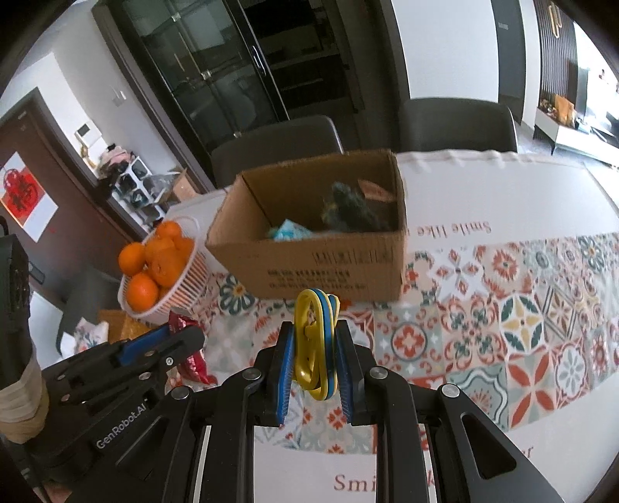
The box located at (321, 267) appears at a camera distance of 26.4 cm.
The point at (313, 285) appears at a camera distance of 30.7 cm.
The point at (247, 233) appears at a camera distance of 36.0 cm.
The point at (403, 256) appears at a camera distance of 22.7 cm.
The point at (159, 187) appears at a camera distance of 139.4 cm.
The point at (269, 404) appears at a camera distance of 6.5 cm.
